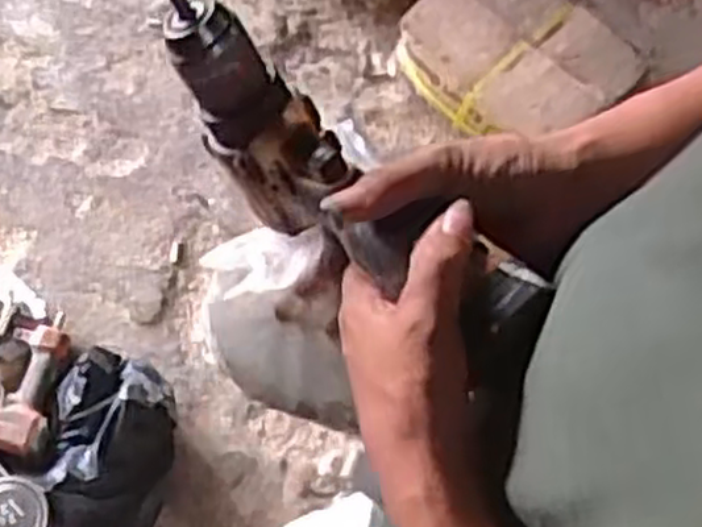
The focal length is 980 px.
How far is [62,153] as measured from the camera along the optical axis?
1.684m

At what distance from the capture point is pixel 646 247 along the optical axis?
15.21 inches

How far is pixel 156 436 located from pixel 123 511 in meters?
0.118

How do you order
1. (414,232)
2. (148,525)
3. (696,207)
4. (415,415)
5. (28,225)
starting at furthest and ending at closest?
(28,225)
(148,525)
(414,232)
(415,415)
(696,207)

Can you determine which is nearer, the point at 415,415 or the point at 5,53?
the point at 415,415

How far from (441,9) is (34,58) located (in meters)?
0.731

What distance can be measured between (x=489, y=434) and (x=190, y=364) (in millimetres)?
1164

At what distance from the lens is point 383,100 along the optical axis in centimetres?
181.2

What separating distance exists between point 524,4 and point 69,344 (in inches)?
37.41

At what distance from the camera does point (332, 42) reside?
6.092ft

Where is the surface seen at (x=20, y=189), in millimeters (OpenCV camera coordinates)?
(-572, -130, 1648)

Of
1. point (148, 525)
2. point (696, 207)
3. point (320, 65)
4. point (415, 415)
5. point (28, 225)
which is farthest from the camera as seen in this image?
point (320, 65)

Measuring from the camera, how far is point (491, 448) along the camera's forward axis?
0.436 metres

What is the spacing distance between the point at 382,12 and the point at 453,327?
151.4 cm

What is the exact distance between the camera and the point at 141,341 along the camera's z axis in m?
1.549

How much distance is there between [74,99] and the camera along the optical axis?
1.717 meters

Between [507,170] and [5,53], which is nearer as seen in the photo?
[507,170]

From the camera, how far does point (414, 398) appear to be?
0.435 metres

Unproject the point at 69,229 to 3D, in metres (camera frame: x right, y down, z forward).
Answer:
(-0.479, -0.058, 1.627)

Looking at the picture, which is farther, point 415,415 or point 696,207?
point 415,415

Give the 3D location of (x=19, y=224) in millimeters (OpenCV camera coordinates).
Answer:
(-564, -67, 1619)

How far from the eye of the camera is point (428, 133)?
181.6 cm

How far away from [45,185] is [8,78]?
228mm
